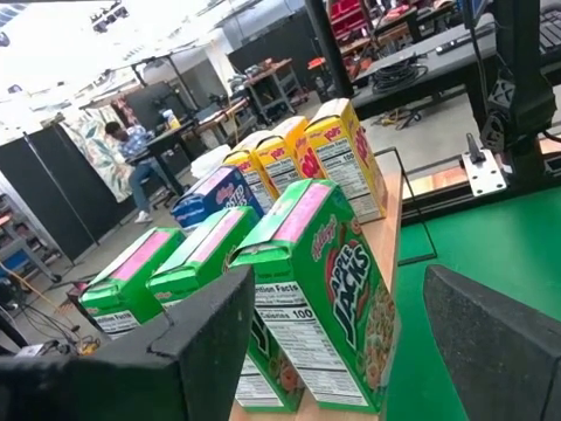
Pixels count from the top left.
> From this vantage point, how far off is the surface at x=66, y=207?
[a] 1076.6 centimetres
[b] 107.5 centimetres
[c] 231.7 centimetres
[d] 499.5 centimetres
d
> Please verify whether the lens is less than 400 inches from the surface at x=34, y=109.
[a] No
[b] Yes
b
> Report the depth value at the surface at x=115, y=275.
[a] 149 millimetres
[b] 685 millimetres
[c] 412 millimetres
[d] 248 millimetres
d
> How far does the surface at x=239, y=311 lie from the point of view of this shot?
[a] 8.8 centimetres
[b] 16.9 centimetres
a
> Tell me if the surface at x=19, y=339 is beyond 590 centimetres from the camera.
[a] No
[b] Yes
a
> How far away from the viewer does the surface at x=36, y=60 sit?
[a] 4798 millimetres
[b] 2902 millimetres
a
